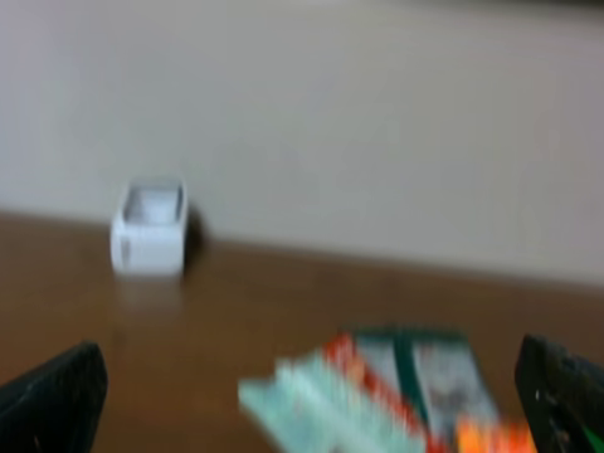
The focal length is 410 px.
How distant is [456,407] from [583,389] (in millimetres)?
314

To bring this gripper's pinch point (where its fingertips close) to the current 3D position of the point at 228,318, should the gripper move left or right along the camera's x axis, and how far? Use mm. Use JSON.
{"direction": "left", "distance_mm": 83}

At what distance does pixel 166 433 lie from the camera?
0.32 m

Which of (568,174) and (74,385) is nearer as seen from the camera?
(74,385)

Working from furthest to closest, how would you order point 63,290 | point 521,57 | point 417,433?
point 521,57 → point 63,290 → point 417,433

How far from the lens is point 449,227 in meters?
0.62

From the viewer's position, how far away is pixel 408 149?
58.3 cm

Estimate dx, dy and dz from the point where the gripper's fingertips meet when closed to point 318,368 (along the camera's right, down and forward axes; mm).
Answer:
(15, 89, 263)

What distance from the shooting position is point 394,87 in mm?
554

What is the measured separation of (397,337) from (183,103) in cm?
43.1

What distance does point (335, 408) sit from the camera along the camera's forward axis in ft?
1.05

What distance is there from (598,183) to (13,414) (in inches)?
27.46

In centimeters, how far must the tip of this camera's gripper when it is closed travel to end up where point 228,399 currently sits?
28.9

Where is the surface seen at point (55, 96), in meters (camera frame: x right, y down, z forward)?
(-0.366, -0.194, 0.603)

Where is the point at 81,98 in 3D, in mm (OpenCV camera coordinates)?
(-327, -189, 601)

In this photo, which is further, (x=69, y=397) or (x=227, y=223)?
(x=227, y=223)

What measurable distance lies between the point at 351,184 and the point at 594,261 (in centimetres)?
39.0

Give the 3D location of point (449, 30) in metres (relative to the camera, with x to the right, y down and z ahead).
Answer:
(0.191, -0.253, 0.522)

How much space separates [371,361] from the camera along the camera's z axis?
401mm

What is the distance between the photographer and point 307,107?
1.886 feet

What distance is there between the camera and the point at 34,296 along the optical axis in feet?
1.52

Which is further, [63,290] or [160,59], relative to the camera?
[160,59]

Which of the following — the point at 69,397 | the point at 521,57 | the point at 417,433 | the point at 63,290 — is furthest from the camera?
the point at 521,57

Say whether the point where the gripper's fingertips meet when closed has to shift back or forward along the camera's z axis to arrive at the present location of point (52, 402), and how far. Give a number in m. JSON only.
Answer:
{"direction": "back", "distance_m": 0.017}

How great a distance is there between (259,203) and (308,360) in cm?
29.0

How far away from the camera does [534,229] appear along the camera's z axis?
607mm

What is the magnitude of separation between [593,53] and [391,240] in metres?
0.36
